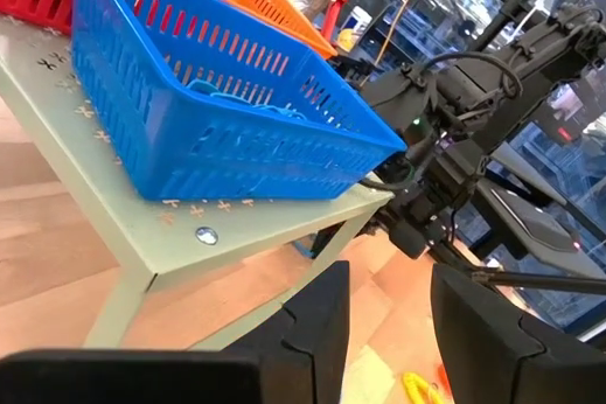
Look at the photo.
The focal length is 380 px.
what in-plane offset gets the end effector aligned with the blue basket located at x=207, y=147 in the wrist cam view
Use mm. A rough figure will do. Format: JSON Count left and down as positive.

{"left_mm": 64, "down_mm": -30}

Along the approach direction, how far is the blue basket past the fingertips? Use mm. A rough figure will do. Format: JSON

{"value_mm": 42}

